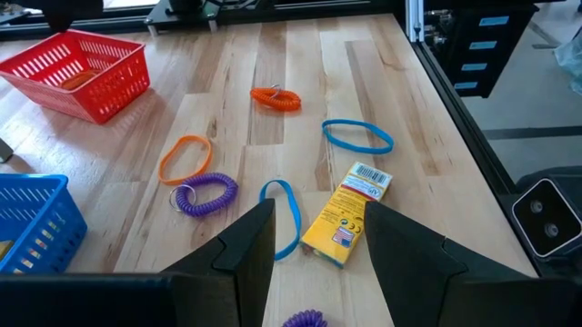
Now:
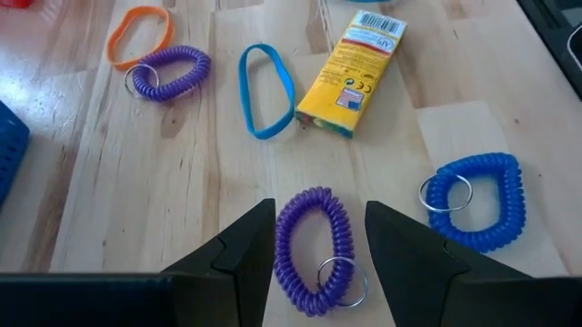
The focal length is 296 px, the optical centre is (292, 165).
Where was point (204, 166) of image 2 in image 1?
hidden
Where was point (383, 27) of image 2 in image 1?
[373, 178]
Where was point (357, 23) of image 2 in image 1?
[354, 172]
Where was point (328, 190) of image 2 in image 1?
[320, 314]
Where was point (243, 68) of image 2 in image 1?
[262, 197]
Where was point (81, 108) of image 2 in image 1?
[130, 213]
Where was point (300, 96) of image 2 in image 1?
[305, 228]
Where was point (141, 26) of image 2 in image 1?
[187, 150]
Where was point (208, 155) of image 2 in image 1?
hidden
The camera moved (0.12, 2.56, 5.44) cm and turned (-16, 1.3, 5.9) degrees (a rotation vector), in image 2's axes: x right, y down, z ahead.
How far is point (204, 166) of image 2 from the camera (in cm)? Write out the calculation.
In image 1: hidden, so can't triangulate
Depth by eye ~ 17.9 cm
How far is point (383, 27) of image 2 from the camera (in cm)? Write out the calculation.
In image 1: (373, 178)
Lens distortion: small
Without the rotation = (373, 178) rotated by (16, -1.3, -5.9) degrees = (365, 86)
Shift in y = 86 - 27 = 59 px
Pixels from centre = 86 - 165 = -79 px
Depth = (focal length * move down - pixels from centre * move ahead) / shift = (296 * 2.56 - (-79) * 5.44) / 59 = (757.76 - (-429.76)) / 59 = 1187.52 / 59 = 20.1 cm
